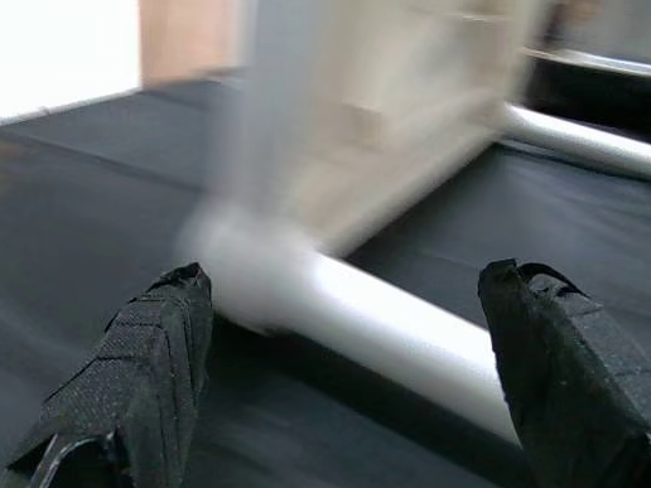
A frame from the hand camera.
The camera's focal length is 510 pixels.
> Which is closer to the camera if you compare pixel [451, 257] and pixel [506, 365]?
Pixel [506, 365].
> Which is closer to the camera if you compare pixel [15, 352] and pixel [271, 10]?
Pixel [271, 10].
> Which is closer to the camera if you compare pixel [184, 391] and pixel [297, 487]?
Pixel [184, 391].
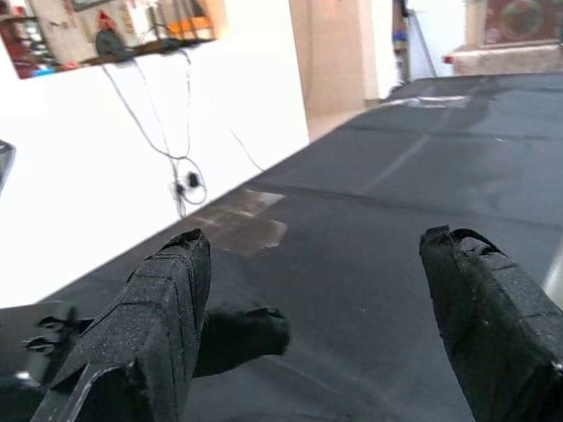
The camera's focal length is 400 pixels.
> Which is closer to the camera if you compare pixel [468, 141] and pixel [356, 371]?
Pixel [356, 371].
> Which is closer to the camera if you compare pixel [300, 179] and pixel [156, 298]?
Pixel [156, 298].
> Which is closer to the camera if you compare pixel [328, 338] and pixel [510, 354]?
Pixel [510, 354].
